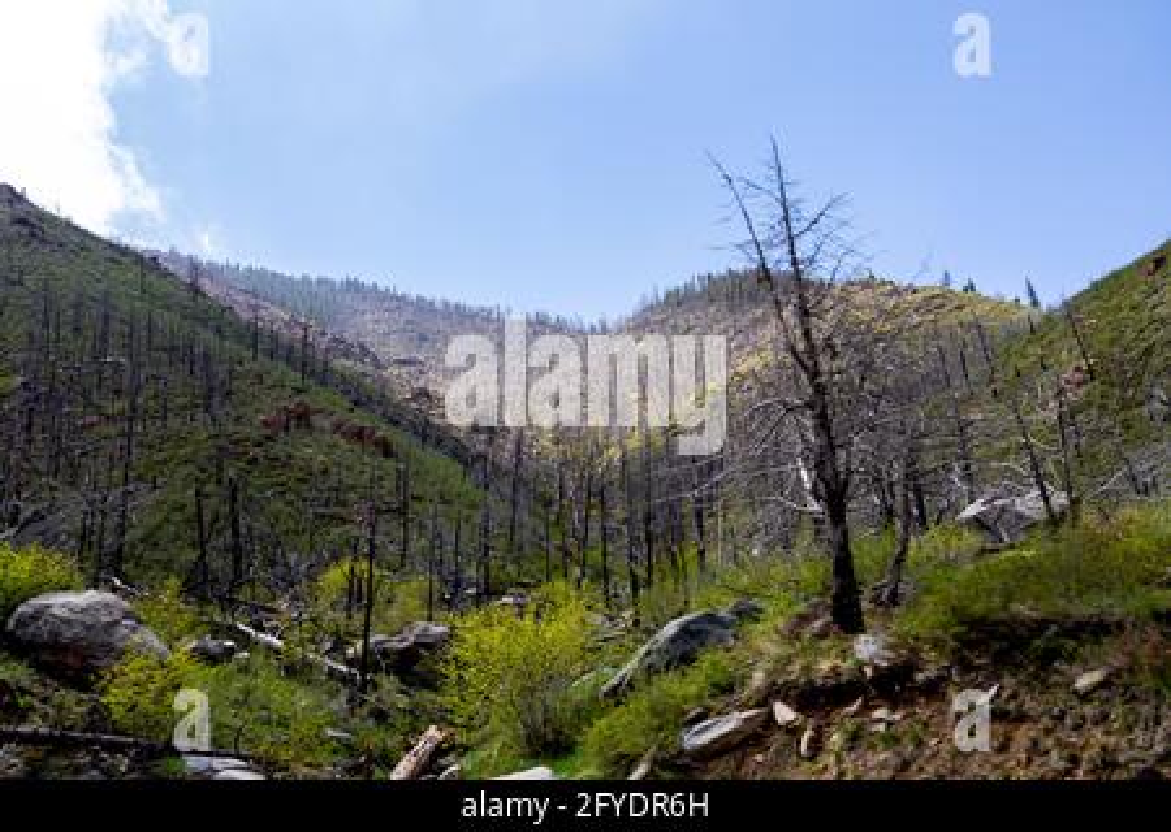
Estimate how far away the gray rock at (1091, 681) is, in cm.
844.5
